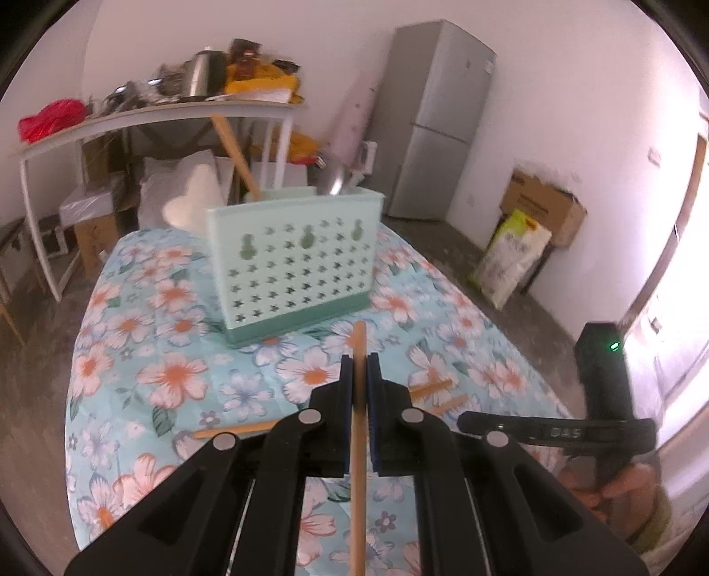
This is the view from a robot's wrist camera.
distance from camera to the surface at (453, 98) = 1.43 metres
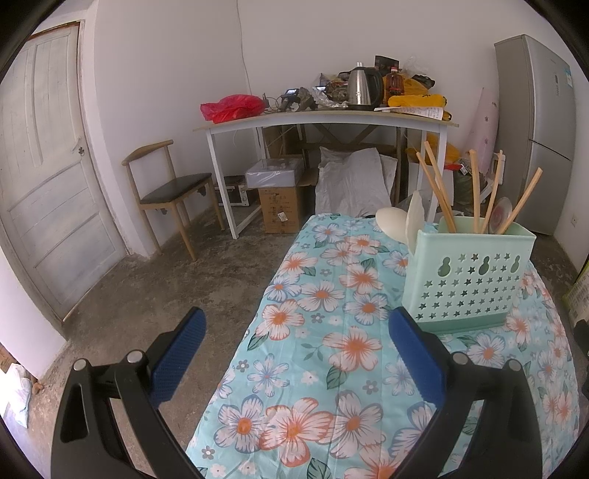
distance from camera to the surface at (464, 133) = 1.40 metres
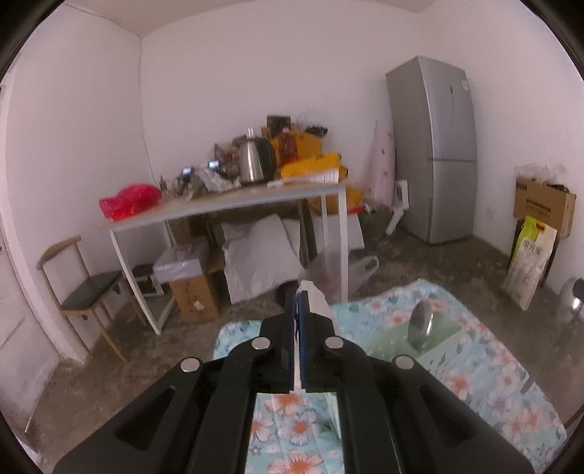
distance from camera to the surface at (380, 80) = 1.61 metres
